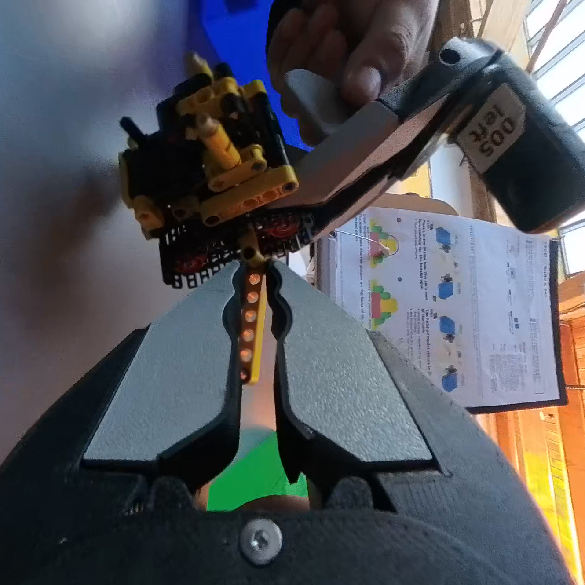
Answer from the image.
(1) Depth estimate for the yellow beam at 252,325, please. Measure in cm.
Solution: 14.2
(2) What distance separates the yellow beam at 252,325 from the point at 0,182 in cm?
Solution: 10.1
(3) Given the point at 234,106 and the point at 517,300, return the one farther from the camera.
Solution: point at 517,300
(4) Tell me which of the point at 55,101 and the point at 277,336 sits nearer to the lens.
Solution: point at 277,336
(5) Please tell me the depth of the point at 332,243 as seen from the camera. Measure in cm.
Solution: 47.6
